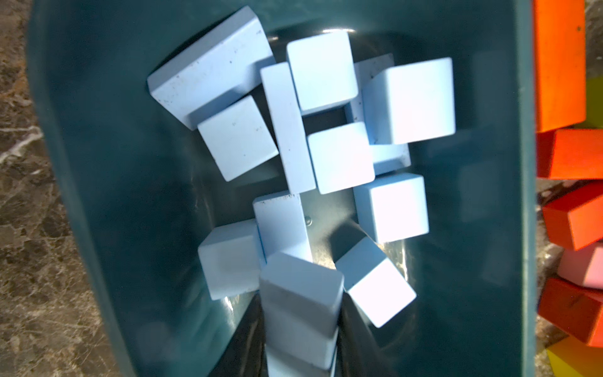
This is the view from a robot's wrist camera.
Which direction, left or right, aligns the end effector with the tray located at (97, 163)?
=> left
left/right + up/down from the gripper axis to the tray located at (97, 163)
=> left: 7.4 cm and up: 5.8 cm
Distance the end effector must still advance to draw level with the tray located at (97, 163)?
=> 1.1 cm
